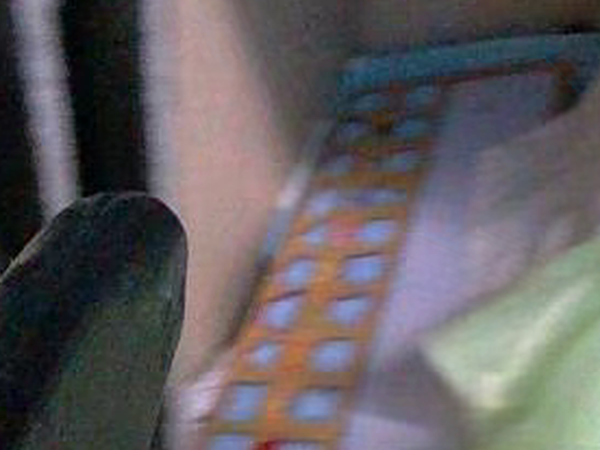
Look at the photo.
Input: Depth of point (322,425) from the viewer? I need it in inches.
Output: 20.4 inches
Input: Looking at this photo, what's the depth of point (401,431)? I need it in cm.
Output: 48.8 centimetres
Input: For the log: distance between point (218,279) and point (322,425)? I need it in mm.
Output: 131 millimetres
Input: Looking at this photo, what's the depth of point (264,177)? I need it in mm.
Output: 636 millimetres
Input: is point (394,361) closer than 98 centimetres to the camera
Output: yes
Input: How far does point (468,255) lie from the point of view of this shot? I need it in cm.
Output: 56.4 centimetres
